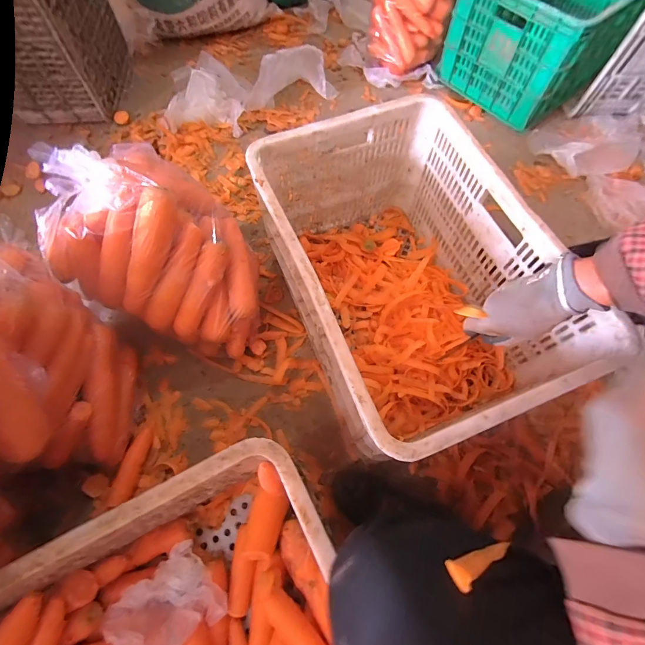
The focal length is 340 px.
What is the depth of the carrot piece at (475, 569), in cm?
24.3
